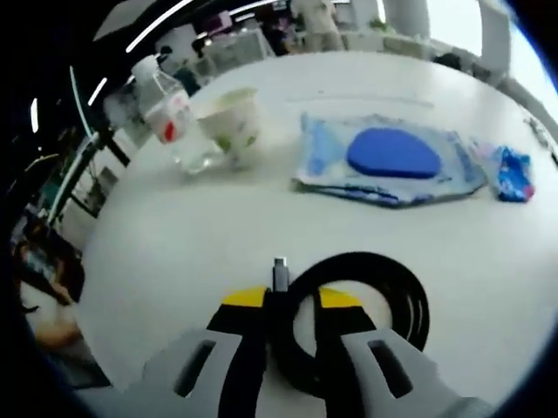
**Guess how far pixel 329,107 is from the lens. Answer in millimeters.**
261 mm.

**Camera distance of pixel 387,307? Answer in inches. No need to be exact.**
4 in.

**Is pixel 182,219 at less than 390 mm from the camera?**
Yes.

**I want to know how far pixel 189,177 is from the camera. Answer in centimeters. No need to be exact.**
24 cm.

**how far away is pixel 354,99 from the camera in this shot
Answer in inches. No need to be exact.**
10 in.

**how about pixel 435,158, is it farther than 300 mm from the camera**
No.

